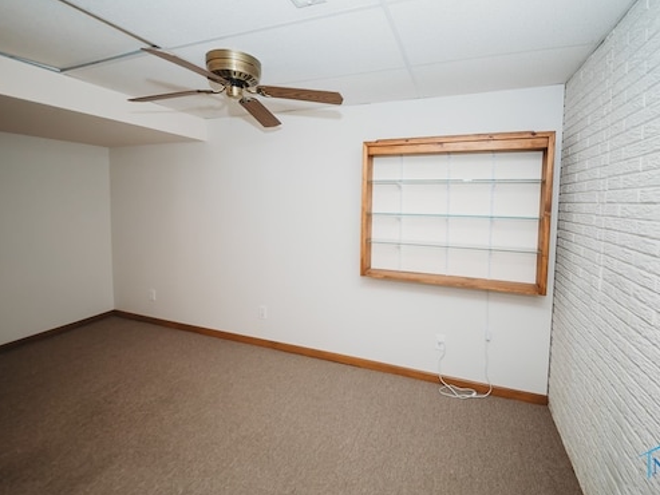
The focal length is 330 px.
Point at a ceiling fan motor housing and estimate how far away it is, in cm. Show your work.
Location: (234, 68)
Opposite edges: (205, 55), (259, 80)
Size in the image = √((259 - 205)² + (80 - 55)²) = 60 px
Physical size ≈ 28.0 cm
Depth = focal length × physical size / size in the image = 330 × 28.0 / 60 = 154.0 cm
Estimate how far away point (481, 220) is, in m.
2.291
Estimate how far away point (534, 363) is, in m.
2.210
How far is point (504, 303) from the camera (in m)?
2.247
